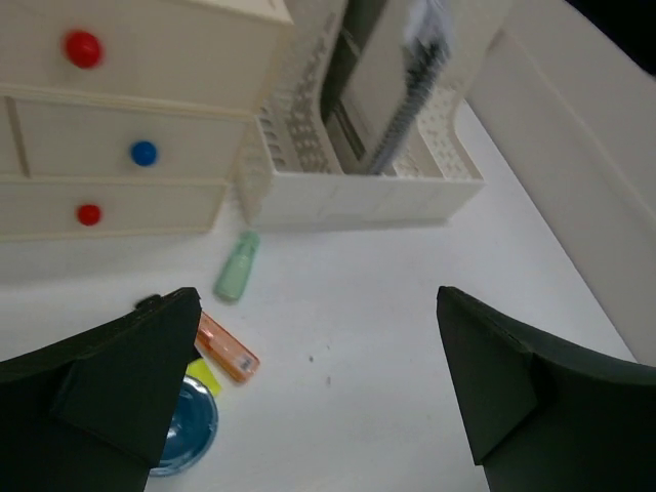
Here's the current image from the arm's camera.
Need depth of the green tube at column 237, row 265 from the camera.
Its depth is about 41.0 centimeters.
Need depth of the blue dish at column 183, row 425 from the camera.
Its depth is about 26.0 centimeters.
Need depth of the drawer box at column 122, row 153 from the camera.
Its depth is about 29.6 centimeters.
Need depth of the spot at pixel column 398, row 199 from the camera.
Its depth is about 51.6 centimeters.
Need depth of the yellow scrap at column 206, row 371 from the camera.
Its depth is about 34.0 centimeters.
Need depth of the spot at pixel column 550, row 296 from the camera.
Its depth is about 63.9 centimeters.
